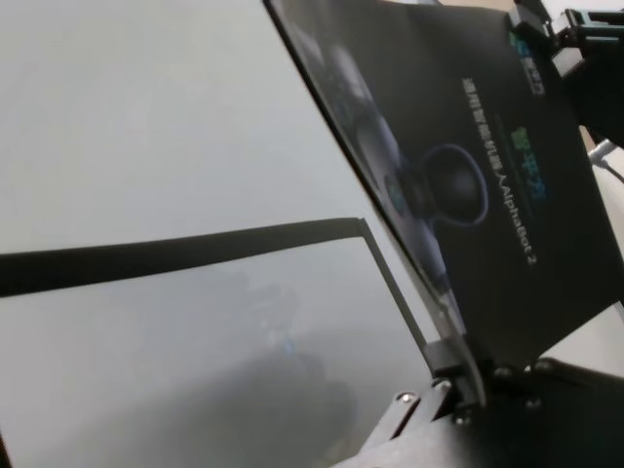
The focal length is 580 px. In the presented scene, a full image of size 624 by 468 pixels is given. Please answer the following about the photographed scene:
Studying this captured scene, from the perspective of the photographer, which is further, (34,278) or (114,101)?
(114,101)

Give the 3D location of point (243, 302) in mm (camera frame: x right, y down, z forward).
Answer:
(-37, 28, 287)

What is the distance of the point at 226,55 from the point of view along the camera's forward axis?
1.140 feet

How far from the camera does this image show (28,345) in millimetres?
198

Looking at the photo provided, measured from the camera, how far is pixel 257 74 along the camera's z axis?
1.200 feet

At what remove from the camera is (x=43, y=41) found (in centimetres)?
24.2

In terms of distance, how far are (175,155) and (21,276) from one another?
103 mm

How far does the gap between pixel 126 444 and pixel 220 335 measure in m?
0.07

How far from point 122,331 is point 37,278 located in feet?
0.12

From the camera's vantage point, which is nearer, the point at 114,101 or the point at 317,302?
the point at 114,101

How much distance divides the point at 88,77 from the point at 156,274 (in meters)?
0.09

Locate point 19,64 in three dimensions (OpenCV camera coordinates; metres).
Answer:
(-0.116, -0.070, 0.229)

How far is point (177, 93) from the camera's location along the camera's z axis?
299 millimetres

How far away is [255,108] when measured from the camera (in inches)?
13.80

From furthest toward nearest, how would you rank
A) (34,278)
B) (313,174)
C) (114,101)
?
1. (313,174)
2. (114,101)
3. (34,278)

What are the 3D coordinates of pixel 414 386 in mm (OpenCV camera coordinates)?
(61, 91, 377)

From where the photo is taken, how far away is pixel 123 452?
0.21 m

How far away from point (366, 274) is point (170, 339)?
0.18 metres

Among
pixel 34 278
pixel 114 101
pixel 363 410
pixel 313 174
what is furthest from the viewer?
pixel 313 174

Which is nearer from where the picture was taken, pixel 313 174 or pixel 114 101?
pixel 114 101

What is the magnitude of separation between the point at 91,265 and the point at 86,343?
0.03m

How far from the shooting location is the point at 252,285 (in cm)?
29.9

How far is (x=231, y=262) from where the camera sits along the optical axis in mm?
294
